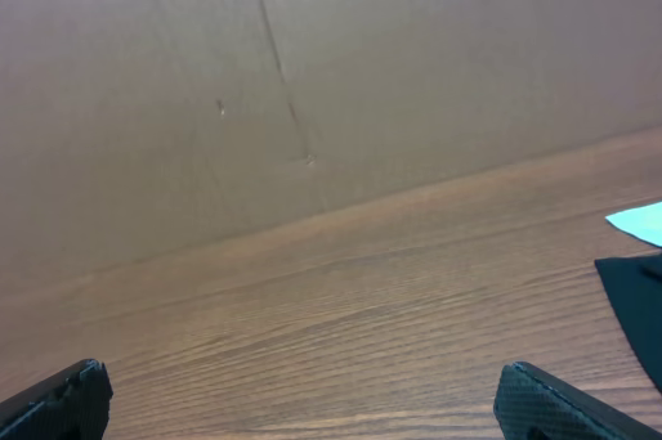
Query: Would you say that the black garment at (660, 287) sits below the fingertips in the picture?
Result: No
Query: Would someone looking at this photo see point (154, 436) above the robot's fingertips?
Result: No
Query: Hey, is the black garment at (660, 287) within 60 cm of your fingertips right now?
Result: Yes
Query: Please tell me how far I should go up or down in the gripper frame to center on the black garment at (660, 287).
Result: 9.5 cm down
